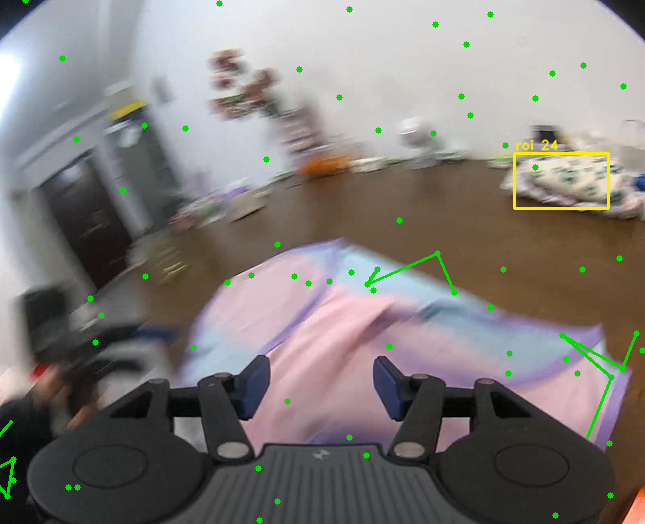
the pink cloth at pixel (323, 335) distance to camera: 28 centimetres
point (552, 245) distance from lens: 26 centimetres
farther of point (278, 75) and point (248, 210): point (278, 75)
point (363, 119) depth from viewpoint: 79 centimetres
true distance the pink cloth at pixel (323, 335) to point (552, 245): 27 centimetres
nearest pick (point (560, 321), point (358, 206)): point (560, 321)
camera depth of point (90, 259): 315 centimetres
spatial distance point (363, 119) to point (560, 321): 81 centimetres
